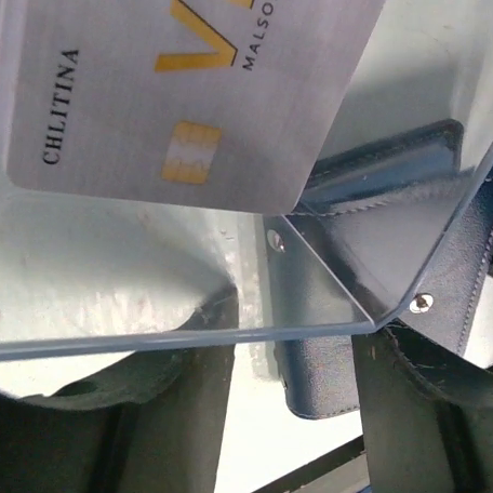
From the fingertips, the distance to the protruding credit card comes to 3.2 inches.
